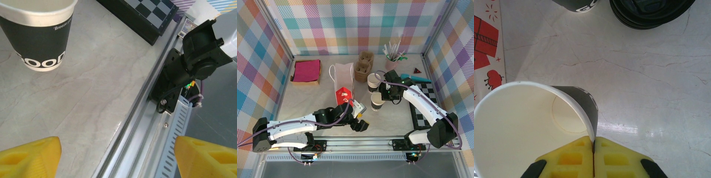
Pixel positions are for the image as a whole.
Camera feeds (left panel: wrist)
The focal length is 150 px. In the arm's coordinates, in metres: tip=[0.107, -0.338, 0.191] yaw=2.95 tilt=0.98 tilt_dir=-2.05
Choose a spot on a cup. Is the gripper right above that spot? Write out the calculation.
Cup: at (40, 37)
Going straight down, the gripper lands at: (75, 154)
Gap right in the picture: about -0.069 m
Gap up in the picture: about 0.109 m
Picture right, in the arm's axes = (cos(yaw), sin(yaw)) = (cos(2.95), sin(2.95)) = (-0.982, 0.190)
Picture up, in the arm's axes = (-sin(yaw), cos(yaw)) = (-0.190, -0.982)
Move = gap right * picture right + gap up * picture up = -0.069 * (-0.982, 0.190) + 0.109 * (-0.190, -0.982) = (0.047, -0.120) m
Target = tip + move = (0.107, -0.338) + (0.047, -0.120) = (0.154, -0.458) m
Length of the move = sqrt(0.047^2 + (-0.120)^2) = 0.129 m
Lined up (within 0.02 m)? 0.129 >= 0.02, so no
